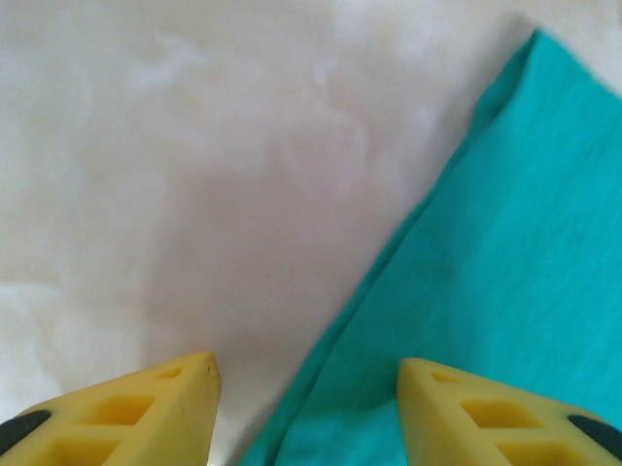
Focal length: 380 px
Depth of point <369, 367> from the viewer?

around 3.7 inches

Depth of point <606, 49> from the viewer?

around 3.9 inches

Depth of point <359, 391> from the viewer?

around 3.7 inches

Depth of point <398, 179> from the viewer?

around 3.8 inches

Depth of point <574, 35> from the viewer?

around 3.8 inches

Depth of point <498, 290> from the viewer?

around 3.9 inches

